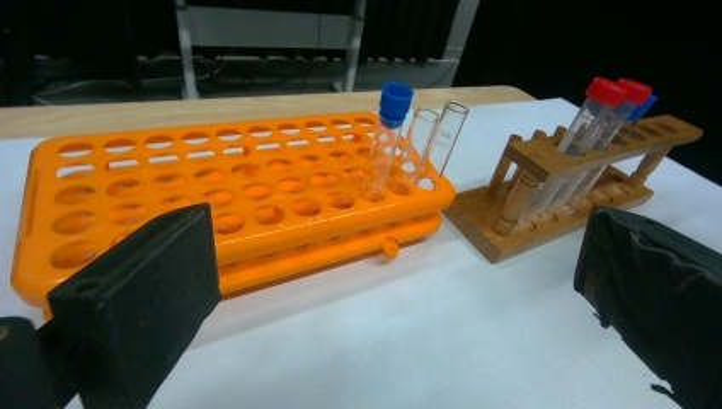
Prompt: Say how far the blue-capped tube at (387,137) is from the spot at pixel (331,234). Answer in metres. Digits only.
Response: 0.065

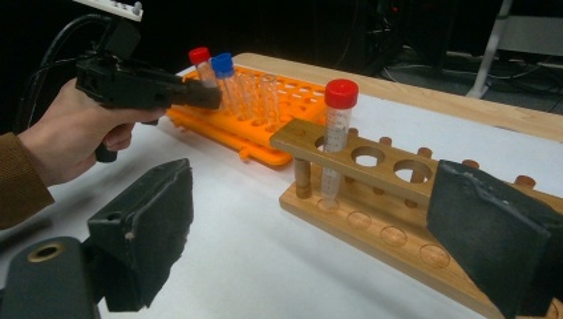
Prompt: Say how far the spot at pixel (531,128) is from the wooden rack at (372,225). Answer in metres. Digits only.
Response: 0.284

